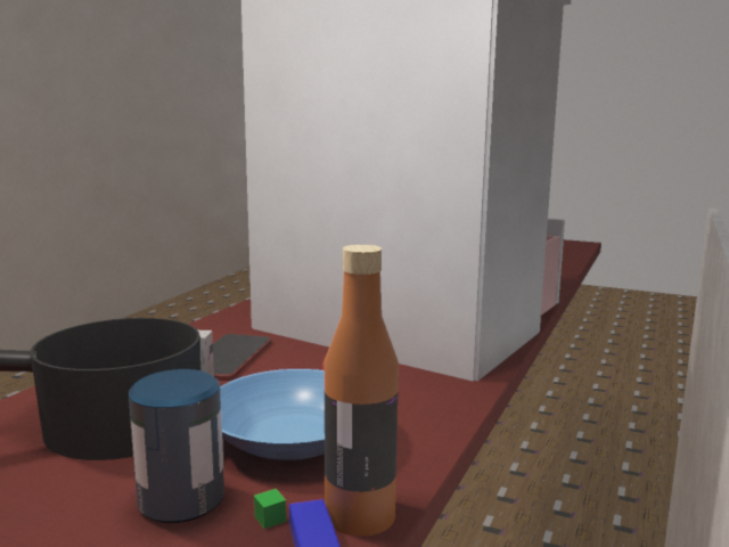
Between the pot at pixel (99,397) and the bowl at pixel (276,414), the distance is 7.5 inches.
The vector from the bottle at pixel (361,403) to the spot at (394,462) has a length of 2.7 inches.
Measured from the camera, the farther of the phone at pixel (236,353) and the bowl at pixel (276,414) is the phone.
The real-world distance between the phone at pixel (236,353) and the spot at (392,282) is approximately 9.5 inches.
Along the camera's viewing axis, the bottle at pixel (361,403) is 19.6 inches out.
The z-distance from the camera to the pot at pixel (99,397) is 24.5 inches.
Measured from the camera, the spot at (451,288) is 32.8 inches away.
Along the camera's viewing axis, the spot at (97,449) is 25.0 inches out.
